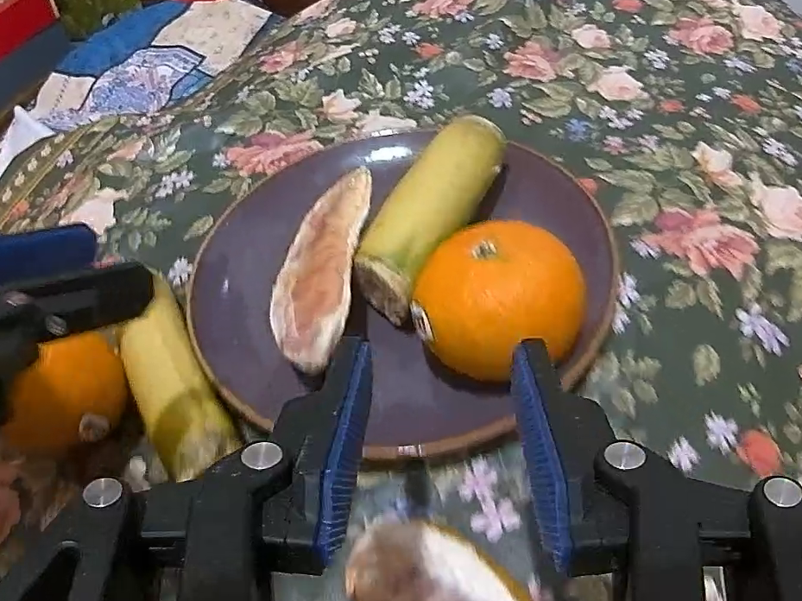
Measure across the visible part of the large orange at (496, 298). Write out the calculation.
Real size ≈ 6.1 cm
Opposite edges: (418, 329), (579, 267)
Size in pixels = √((579 - 418)² + (329 - 267)²) = 173 px
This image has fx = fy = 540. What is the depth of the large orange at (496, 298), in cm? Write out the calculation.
Distance = focal length × real size / size in pixels = 540 × 6.1 / 173 = 19.0 cm
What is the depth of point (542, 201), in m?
0.260
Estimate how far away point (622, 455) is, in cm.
7.5
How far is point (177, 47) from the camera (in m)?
0.854
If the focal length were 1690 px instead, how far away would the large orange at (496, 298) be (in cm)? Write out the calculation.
Distance = focal length × real size / size in pixels = 1690 × 6.1 / 173 = 59.6 cm
